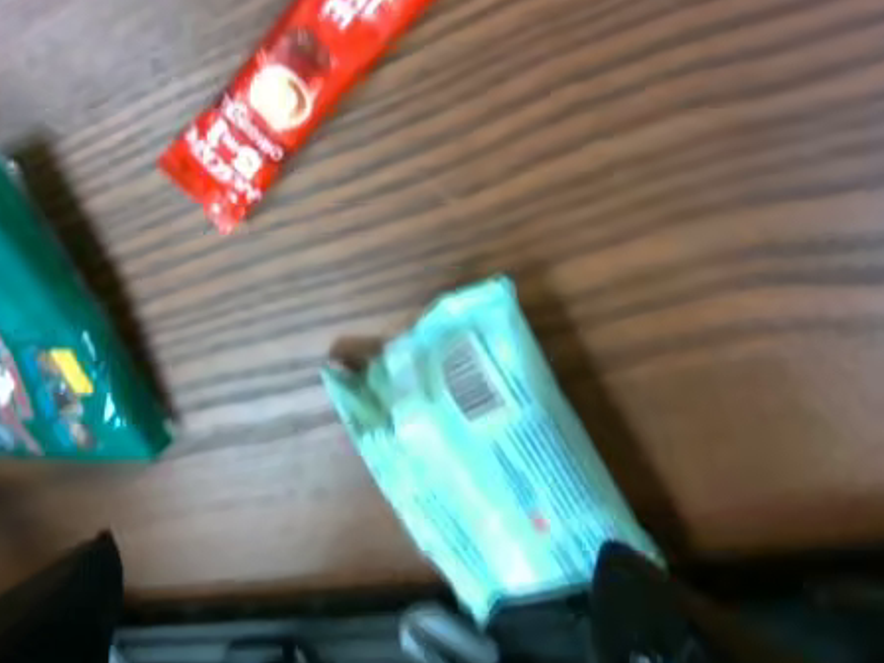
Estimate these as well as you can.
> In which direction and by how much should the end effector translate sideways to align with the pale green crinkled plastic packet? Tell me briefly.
Something like 3.6 cm right.
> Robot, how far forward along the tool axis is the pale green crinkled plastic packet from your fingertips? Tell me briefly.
9.5 cm more.
